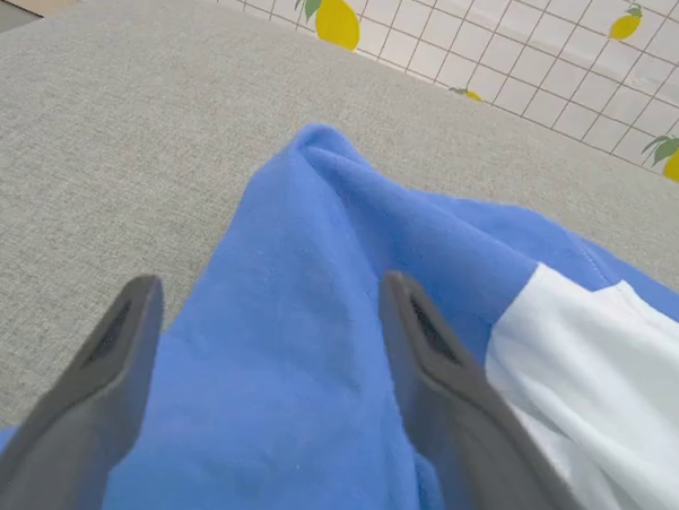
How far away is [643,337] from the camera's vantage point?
0.630 feet

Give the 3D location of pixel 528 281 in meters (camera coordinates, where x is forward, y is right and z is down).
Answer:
(0.184, 0.059, 0.008)

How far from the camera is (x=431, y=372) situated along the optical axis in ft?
0.28

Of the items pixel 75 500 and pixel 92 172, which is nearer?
pixel 75 500

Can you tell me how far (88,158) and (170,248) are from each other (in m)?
0.07

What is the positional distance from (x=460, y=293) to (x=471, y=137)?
189 mm

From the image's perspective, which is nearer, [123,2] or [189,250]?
[189,250]

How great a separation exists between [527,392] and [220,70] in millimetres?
244

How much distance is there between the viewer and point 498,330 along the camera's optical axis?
0.611 feet

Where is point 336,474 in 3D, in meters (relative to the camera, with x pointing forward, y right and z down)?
(0.144, -0.001, 0.057)

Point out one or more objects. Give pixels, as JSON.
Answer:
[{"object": "blue cloth", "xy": [267, 409]}]

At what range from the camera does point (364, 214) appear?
0.19 metres

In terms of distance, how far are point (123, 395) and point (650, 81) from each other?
927mm

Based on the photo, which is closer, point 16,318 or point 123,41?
point 16,318

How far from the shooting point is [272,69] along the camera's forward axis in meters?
0.34

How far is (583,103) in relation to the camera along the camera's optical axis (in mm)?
874

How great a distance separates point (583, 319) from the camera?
0.628 feet

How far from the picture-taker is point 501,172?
321 mm
